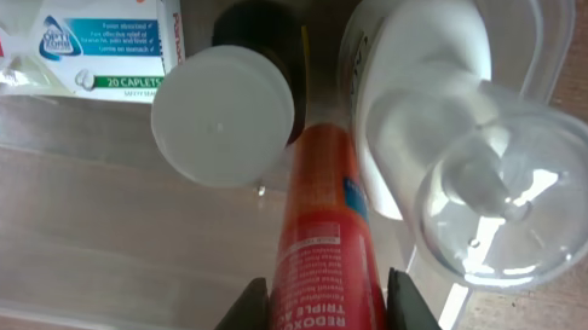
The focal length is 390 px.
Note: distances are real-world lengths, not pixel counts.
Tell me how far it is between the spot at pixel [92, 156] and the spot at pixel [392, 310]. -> 202 millimeters
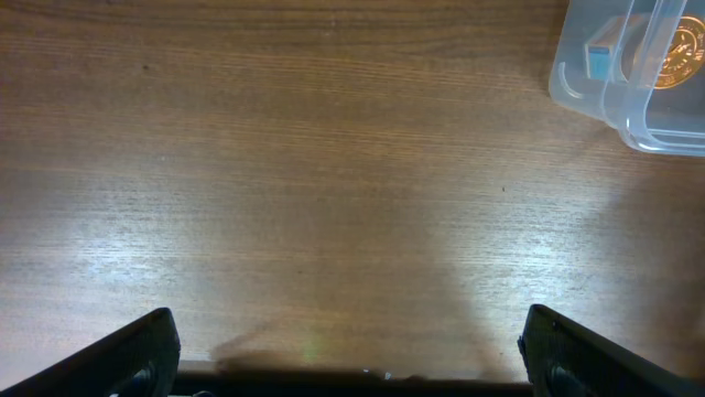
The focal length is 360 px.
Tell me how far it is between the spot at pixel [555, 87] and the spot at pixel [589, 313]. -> 219 millimeters
